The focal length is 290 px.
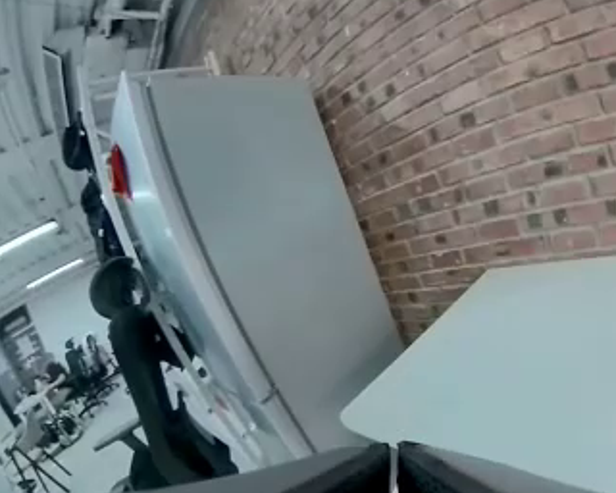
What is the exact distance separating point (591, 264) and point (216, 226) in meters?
0.86

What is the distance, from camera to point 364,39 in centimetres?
77.9

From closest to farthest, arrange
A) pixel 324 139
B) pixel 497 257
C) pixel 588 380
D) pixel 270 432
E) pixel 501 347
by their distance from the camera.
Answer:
pixel 588 380
pixel 501 347
pixel 497 257
pixel 270 432
pixel 324 139

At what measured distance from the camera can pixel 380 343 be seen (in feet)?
3.00

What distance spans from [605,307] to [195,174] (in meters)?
0.86

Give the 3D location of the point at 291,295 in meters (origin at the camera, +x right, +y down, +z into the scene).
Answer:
(-0.045, 0.127, 0.769)

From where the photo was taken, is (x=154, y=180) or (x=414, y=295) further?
(x=414, y=295)

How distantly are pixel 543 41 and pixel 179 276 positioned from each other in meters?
0.96

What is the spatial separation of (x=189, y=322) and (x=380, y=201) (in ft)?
2.25

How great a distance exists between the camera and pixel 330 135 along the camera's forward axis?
3.294 feet

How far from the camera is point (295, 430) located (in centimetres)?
69.6

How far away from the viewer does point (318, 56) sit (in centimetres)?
93.1

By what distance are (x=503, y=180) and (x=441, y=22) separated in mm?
432

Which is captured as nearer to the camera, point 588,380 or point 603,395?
point 603,395

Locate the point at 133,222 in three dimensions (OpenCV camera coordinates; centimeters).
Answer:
(-59.2, -9.1, 99.1)

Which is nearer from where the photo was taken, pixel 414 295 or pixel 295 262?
pixel 295 262

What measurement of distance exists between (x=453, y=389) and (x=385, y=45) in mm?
868

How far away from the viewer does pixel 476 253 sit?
709 millimetres

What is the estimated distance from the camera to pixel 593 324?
0.28 m

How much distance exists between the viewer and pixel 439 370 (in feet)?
1.24

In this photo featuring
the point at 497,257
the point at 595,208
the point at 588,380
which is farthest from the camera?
the point at 497,257

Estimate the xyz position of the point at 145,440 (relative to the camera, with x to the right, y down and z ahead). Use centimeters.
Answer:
(-49.1, 50.6, 70.7)

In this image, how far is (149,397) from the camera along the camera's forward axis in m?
0.77
